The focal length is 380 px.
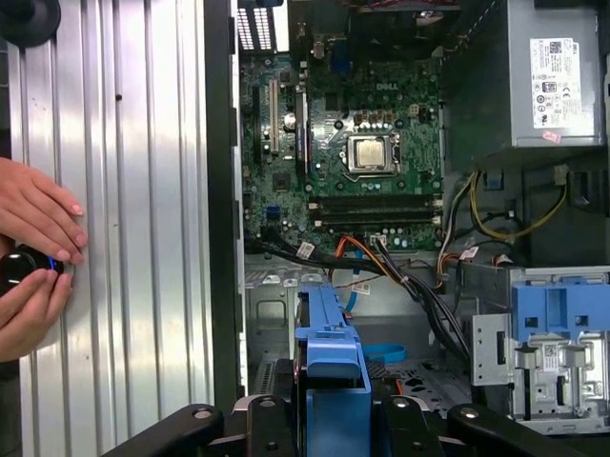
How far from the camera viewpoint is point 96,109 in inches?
18.96

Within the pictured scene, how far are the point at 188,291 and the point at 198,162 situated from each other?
166 mm

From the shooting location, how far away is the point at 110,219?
0.479 metres

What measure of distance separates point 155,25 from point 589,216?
0.546 metres

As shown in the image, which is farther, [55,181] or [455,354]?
[55,181]

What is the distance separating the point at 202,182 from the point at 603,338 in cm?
44.9

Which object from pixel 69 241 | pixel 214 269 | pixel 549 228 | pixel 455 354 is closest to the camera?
pixel 214 269

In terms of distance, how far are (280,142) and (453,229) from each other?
239mm

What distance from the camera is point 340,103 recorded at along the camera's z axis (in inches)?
18.39

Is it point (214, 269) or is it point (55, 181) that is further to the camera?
point (55, 181)

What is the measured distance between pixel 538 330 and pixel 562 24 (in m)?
0.266

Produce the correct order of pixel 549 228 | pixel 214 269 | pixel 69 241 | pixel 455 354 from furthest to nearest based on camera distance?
pixel 69 241
pixel 549 228
pixel 455 354
pixel 214 269

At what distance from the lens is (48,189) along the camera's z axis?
456mm

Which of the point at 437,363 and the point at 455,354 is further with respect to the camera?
the point at 437,363

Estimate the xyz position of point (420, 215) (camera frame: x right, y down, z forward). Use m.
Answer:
(0.144, -0.022, 0.461)

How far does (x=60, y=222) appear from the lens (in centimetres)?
45.2

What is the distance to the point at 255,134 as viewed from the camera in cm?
46.4

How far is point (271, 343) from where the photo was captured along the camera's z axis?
1.572ft

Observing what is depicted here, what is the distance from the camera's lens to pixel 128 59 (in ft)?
1.587

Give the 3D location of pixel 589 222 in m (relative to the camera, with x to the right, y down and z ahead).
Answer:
(0.276, -0.011, 0.359)

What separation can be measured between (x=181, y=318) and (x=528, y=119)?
0.433 metres

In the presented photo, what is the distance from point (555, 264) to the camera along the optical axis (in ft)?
1.379

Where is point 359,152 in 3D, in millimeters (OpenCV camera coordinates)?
(69, -99, 462)
